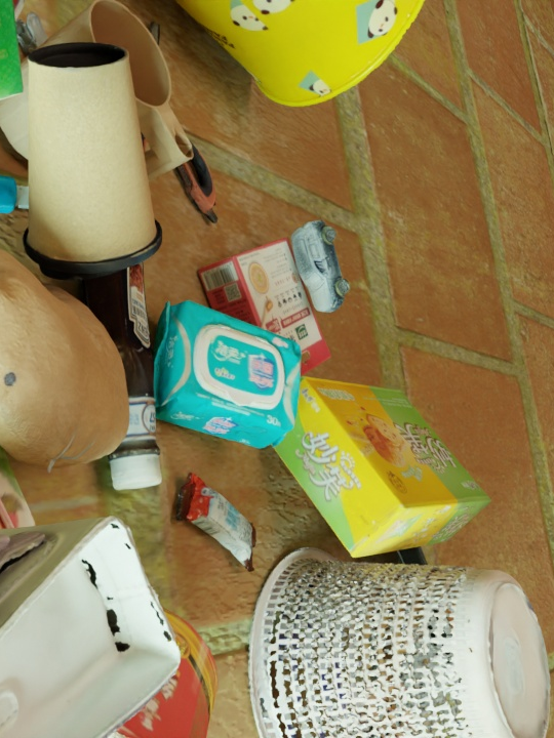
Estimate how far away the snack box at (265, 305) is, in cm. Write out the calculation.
Edges: (256, 247), (303, 373)
Actual size across the view ≈ 12.6 cm
Size in the image = √((303 − 256)² + (373 − 247)²) = 134 px
Focal length ≈ 940 px
Distance = focal length × actual size / size in the image = 940 × 12.6 / 134 = 88.4 cm
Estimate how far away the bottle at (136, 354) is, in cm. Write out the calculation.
Edges: (110, 273), (136, 490)
Actual size across the view ≈ 16.0 cm
Size in the image = √((136 − 110)² + (490 − 273)²) = 219 px
Distance = focal length × actual size / size in the image = 940 × 16.0 / 219 = 68.7 cm
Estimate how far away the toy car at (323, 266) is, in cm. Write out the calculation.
Edges: (309, 222), (331, 312)
Actual size across the view ≈ 8.9 cm
Size in the image = √((331 − 309)² + (312 − 222)²) = 93 px
Distance = focal length × actual size / size in the image = 940 × 8.9 / 93 = 90.0 cm
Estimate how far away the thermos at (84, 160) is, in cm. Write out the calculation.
Edges: (93, 43), (92, 277)
Actual size across the view ≈ 15.0 cm
Size in the image = √((93 − 92)² + (277 − 43)²) = 234 px
Distance = focal length × actual size / size in the image = 940 × 15.0 / 234 = 60.3 cm
